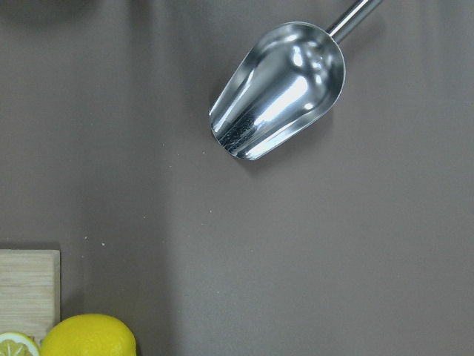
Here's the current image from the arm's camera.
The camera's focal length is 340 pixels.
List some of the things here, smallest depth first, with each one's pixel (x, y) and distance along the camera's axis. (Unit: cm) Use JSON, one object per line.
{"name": "yellow lemon", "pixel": [92, 334], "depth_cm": 31.7}
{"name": "wooden cutting board", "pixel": [29, 279], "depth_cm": 34.4}
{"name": "metal scoop", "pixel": [294, 74], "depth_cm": 34.9}

